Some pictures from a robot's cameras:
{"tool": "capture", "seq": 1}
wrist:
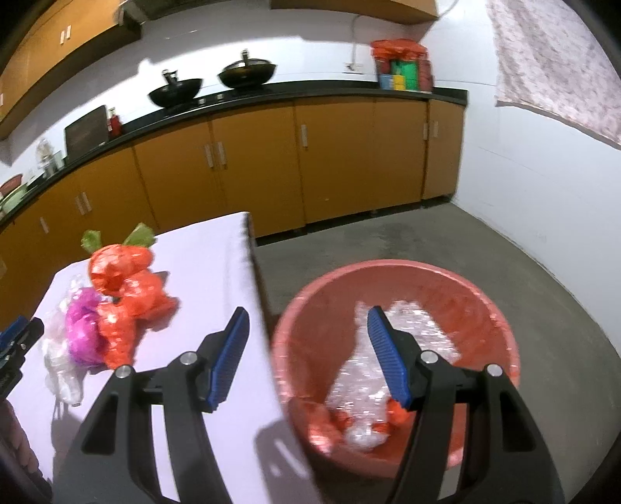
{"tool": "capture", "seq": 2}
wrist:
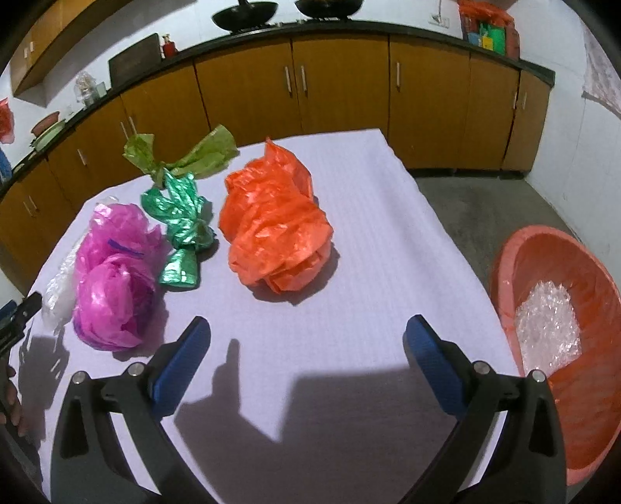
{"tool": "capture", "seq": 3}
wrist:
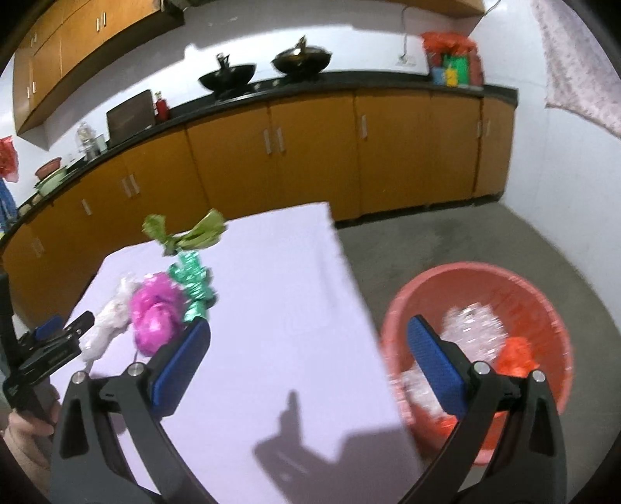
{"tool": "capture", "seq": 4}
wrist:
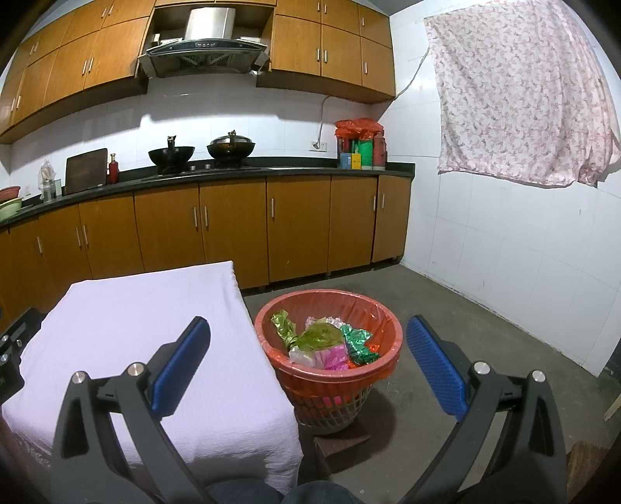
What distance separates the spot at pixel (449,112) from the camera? about 123.0 centimeters
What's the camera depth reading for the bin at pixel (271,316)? about 47.2 centimeters
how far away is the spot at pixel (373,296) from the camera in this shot about 147.0 centimeters
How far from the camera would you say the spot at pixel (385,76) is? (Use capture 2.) about 71.9 centimeters
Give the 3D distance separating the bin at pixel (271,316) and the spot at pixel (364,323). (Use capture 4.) about 21.2 centimeters
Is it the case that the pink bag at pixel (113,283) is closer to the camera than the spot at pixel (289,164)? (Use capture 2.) yes
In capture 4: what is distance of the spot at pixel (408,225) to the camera about 182.3 centimeters
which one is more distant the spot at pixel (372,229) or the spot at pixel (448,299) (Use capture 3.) the spot at pixel (372,229)
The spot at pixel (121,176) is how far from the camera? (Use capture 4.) about 128.6 centimeters
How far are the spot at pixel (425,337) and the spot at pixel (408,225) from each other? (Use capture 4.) about 190.4 centimeters
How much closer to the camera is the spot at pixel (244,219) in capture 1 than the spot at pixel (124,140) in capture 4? 79.4 centimeters
